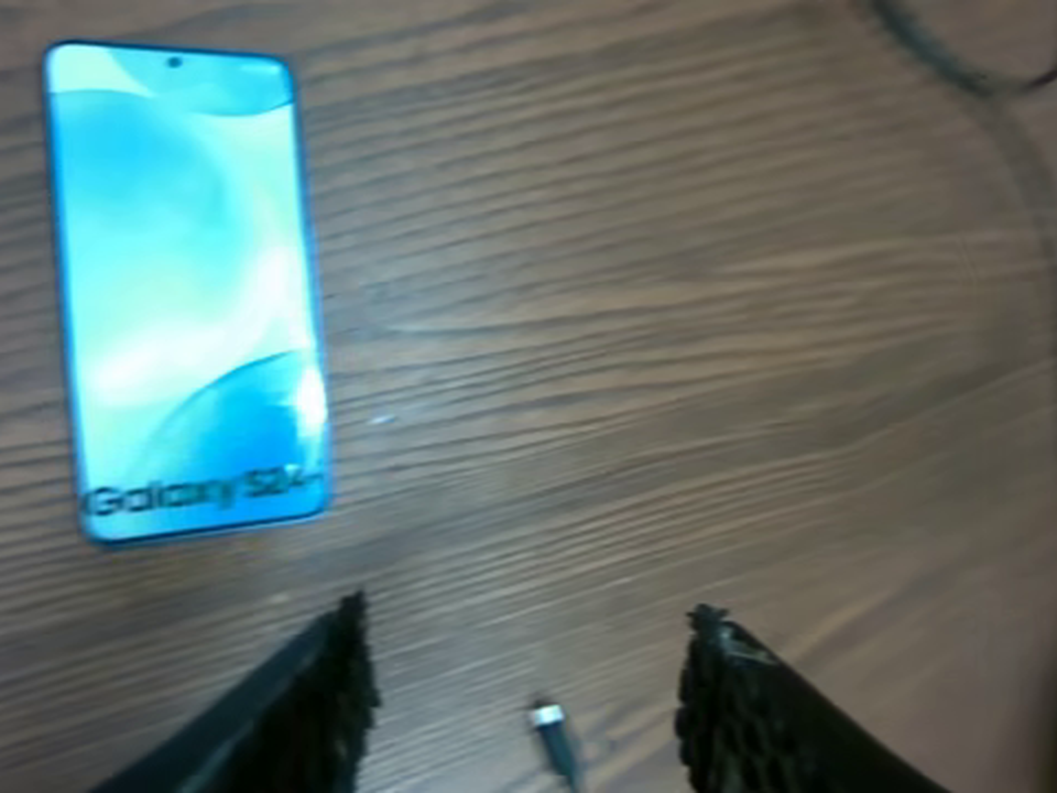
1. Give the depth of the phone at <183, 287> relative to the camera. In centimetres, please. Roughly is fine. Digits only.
22
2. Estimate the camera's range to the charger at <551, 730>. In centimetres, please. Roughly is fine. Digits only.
27
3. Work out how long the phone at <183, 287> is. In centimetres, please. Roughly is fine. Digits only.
15
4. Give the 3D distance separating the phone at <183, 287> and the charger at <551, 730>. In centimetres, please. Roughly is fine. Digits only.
20
